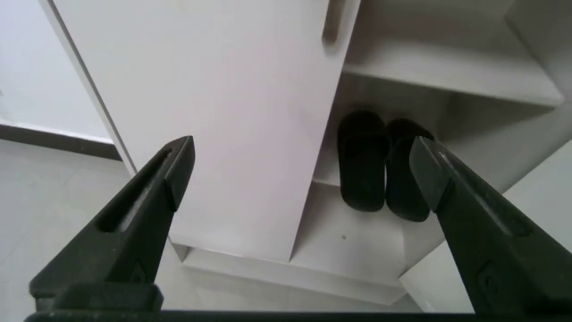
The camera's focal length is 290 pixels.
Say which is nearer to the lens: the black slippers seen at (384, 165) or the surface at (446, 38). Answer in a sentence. Between the surface at (446, 38) and the black slippers seen at (384, 165), the nearer to the camera turns out to be the surface at (446, 38).
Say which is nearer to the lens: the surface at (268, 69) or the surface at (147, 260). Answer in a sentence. Between the surface at (147, 260) and the surface at (268, 69), the nearer to the camera turns out to be the surface at (147, 260).
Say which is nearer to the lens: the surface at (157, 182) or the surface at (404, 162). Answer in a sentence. Between the surface at (404, 162) and the surface at (157, 182), the nearer to the camera turns out to be the surface at (157, 182).
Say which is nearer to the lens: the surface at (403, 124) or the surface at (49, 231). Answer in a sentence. Between the surface at (49, 231) and the surface at (403, 124), the nearer to the camera turns out to be the surface at (403, 124).
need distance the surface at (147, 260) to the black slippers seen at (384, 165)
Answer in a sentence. The distance of the surface at (147, 260) from the black slippers seen at (384, 165) is about 36.9cm.
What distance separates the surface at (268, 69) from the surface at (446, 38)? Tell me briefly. The surface at (268, 69) and the surface at (446, 38) are 20.2cm apart.
